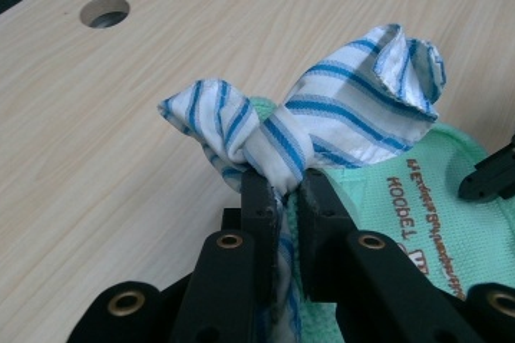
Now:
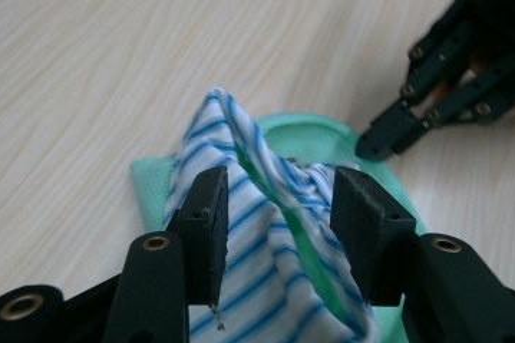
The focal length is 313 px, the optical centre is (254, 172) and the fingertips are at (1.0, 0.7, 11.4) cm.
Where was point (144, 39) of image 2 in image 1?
[268, 42]
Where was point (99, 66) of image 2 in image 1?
[230, 63]
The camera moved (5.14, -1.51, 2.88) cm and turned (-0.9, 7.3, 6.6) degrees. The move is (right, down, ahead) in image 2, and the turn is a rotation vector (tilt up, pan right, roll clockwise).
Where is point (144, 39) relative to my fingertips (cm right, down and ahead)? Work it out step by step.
Same point in image 1: (268, 42)
Lens distortion: small
Corrected for the turn = (268, 42) rotated by (0.9, -7.3, -6.6) degrees = (213, 37)
Disparity in x = 213 - 144 = 69 px
Pixels from centre = 213 - 254 = -41 px
Depth = (focal length × move right - pixels from centre × move ahead) / disparity = (313 × 5.14 - (-41) × 2.88) / 69 = (1608.82 - (-118.08)) / 69 = 1726.9 / 69 = 25.0 cm
Right of the camera ≈ -8.9 cm
Down from the camera ≈ -10.8 cm
From the fingertips = (right, down, depth) - fingertips = (-8.9, -10.8, 25.0) - (1.0, 0.7, 11.4) = (-9.9, -11.5, 13.6) cm
Between the fingers? no
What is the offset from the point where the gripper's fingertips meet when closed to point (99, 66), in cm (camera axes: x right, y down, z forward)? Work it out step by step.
Same point in image 1: (230, 63)
Lens distortion: small
Corrected for the turn = (230, 63) rotated by (0.9, -7.3, -6.6) degrees = (176, 61)
Disparity in x = 176 - 99 = 77 px
Pixels from centre = 176 - 254 = -78 px
Depth = (focal length × move right - pixels from centre × move ahead) / disparity = (313 × 5.14 - (-78) × 2.88) / 77 = (1608.82 - (-224.64)) / 77 = 1833.46 / 77 = 23.8 cm
Right of the camera = (x - centre x) × depth / focal length = (99 - 254) × 23.8 / 313 = -11.8 cm
Down from the camera = (y - centre y) × depth / focal length = (66 - 172) × 23.8 / 313 = -8.1 cm
From the fingertips = (right, down, depth) - fingertips = (-11.8, -8.1, 23.8) - (1.0, 0.7, 11.4) = (-12.8, -8.8, 12.4) cm
Between the fingers? no
